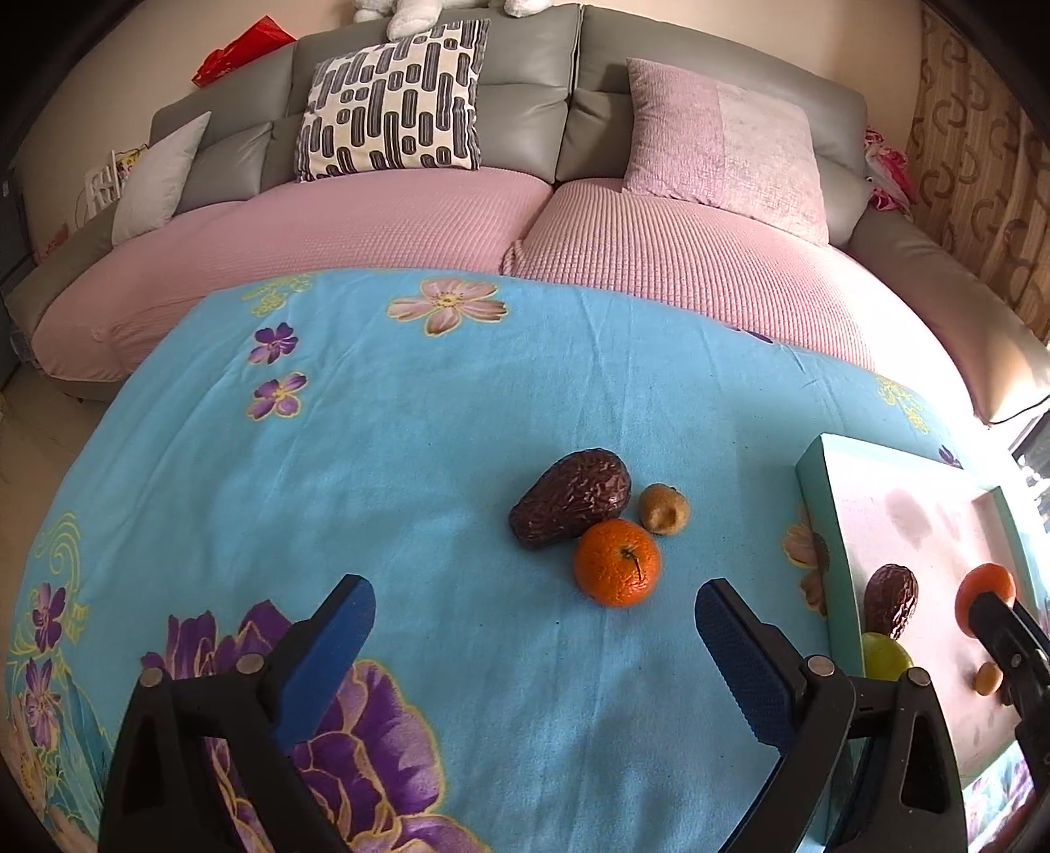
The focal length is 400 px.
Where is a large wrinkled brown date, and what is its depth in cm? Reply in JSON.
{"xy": [570, 495], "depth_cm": 16.8}
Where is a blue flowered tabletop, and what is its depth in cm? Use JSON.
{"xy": [394, 459], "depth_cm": 19.7}
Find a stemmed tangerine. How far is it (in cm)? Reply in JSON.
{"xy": [616, 562], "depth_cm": 14.9}
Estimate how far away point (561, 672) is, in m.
0.142
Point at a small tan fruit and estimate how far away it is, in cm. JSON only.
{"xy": [665, 508], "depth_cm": 17.6}
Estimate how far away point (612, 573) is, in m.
0.148
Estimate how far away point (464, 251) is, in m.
0.391
